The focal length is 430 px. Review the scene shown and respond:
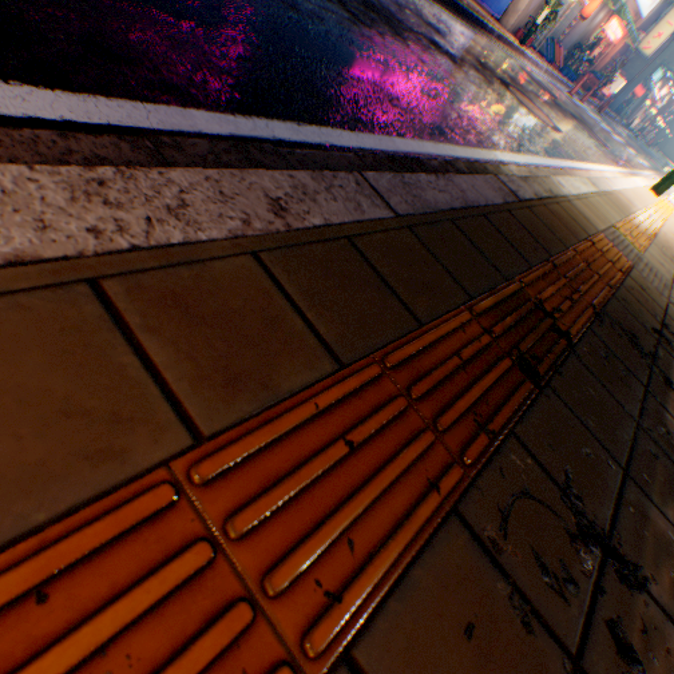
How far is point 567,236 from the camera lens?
2.62 m

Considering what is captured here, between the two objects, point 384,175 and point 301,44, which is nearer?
point 384,175

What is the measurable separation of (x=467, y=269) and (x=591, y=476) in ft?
2.49

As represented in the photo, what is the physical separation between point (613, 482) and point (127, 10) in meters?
2.47

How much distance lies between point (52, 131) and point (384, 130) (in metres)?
1.97

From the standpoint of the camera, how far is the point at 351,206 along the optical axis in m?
1.34

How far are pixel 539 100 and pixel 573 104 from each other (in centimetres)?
850

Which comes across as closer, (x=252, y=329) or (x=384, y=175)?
(x=252, y=329)

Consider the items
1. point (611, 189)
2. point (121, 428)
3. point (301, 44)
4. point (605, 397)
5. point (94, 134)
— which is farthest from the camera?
point (611, 189)

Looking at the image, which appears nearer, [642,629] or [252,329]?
[252,329]

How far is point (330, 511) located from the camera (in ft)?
2.16

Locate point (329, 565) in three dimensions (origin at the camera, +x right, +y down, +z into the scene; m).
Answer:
(-0.01, 0.33, 0.60)

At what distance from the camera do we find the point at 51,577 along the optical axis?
0.44m

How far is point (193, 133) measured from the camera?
1525 millimetres

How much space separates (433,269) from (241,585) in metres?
1.09

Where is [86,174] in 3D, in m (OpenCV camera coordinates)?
(-0.48, -0.31, 0.83)

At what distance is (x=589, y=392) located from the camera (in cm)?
144

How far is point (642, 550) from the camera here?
3.43 feet

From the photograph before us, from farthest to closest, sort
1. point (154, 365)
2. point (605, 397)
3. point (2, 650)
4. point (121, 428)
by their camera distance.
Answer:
point (605, 397) → point (154, 365) → point (121, 428) → point (2, 650)

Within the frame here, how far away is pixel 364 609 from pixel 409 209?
131 cm

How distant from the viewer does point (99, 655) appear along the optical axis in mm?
422

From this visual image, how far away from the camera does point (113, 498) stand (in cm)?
52

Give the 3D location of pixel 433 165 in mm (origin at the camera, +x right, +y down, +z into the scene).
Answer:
(607, -1065, 2737)
